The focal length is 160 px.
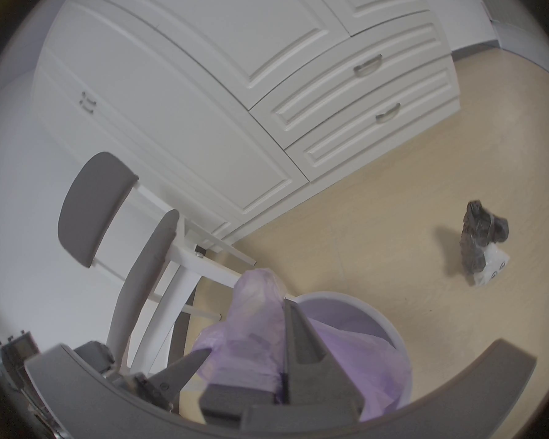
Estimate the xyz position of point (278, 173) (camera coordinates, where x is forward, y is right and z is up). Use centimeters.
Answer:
(62.8, 1.7, 18.3)

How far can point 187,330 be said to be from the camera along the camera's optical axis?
0.81 metres

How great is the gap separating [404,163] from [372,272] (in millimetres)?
415

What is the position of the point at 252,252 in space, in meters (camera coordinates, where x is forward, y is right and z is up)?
(0.801, -0.112, -0.166)

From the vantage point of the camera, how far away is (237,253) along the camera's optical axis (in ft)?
2.22

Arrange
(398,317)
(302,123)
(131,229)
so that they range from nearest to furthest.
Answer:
(398,317), (302,123), (131,229)

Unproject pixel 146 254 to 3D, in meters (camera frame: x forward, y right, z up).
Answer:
(0.194, -0.190, -0.051)

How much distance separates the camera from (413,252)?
1.053 feet

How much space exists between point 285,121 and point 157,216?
83.3 cm

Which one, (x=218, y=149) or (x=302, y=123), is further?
(x=218, y=149)

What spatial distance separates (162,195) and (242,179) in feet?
1.42

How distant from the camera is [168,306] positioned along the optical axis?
0.22m

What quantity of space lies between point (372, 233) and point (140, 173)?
96.2 cm

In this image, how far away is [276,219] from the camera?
81.5cm

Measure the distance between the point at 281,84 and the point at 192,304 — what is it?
1.25 meters

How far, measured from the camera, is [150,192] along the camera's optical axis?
453 millimetres

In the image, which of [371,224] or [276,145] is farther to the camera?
[276,145]

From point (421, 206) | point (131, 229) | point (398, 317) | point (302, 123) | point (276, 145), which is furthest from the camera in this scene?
point (131, 229)

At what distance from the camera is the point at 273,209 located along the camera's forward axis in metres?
0.77

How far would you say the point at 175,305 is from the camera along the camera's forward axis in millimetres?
223

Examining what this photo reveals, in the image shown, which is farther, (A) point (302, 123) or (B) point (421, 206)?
(A) point (302, 123)

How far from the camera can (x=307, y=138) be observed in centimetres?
52.2

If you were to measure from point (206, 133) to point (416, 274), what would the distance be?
2.484 feet
